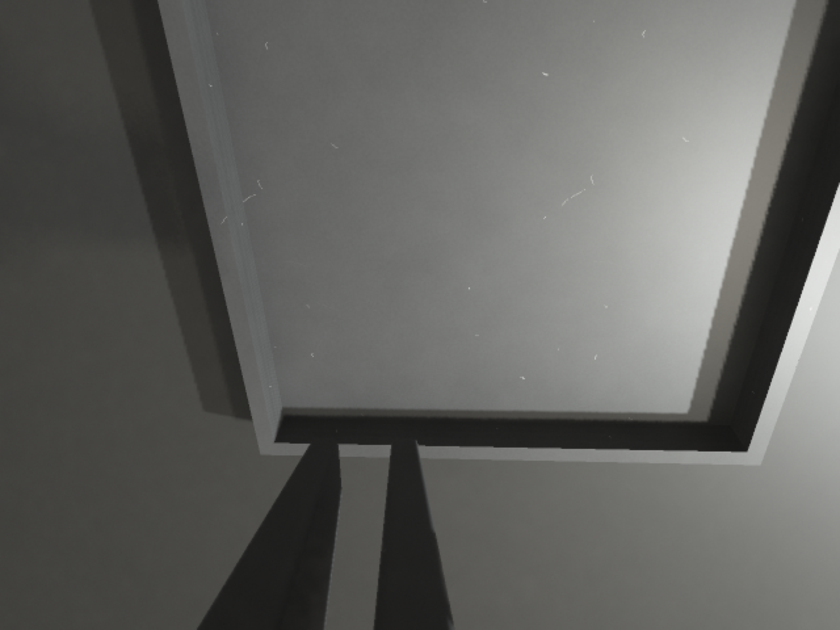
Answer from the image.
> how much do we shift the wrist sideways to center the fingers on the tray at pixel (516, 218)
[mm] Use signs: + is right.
42
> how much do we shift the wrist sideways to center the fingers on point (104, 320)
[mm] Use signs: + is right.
-106
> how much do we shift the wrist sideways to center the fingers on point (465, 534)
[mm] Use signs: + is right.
32
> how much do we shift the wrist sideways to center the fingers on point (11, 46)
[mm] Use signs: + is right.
-108
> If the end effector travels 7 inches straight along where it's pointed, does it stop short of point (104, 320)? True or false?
False
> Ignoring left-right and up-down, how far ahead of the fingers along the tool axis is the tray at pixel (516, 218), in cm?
8.0
